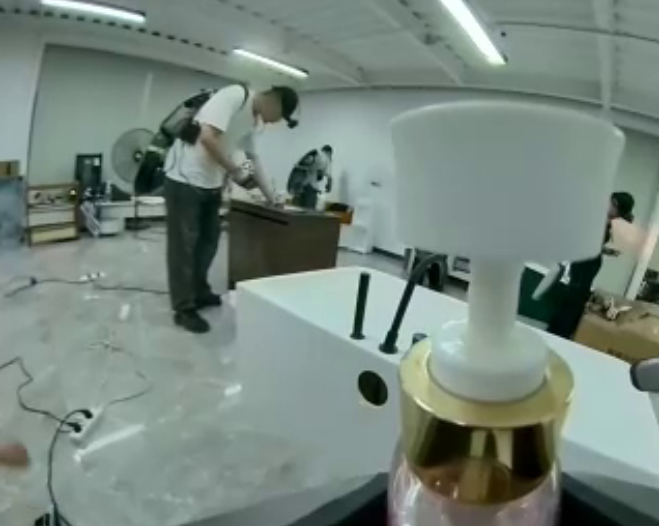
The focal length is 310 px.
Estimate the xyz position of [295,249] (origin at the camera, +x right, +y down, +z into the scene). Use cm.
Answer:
(-22.9, -9.1, 223.7)

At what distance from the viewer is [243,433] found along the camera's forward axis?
4.045ft

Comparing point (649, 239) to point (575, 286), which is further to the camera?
point (649, 239)

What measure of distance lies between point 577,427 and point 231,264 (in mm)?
2623

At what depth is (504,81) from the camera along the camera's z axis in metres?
3.478

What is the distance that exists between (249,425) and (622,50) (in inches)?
154.51

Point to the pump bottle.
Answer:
[477,500]

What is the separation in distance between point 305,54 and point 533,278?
14.470 ft

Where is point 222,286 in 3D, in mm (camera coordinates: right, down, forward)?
(-966, 196, 3002)

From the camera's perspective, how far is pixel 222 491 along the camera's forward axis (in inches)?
37.41

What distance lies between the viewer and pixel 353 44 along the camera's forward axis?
4168mm

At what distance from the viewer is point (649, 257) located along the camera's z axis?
2.315 meters

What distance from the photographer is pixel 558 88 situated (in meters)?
2.964

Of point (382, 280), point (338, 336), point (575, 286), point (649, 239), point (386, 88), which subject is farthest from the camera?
point (386, 88)

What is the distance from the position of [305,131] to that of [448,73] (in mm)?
3182

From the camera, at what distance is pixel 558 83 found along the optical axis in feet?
9.712

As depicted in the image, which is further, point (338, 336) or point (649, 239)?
point (649, 239)

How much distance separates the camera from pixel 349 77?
502.9cm
